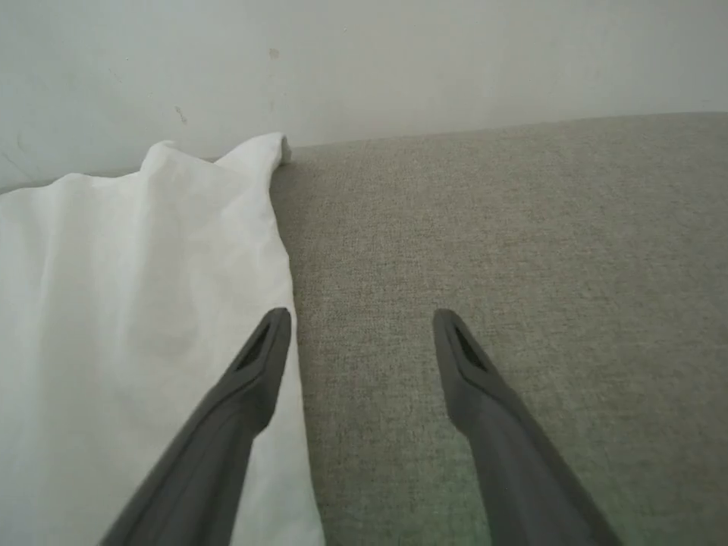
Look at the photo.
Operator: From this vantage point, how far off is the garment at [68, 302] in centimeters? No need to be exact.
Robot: 16
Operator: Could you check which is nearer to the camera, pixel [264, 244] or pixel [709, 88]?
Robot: pixel [264, 244]
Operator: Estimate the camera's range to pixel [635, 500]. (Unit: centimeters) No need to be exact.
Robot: 9
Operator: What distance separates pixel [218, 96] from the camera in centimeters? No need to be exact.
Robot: 39
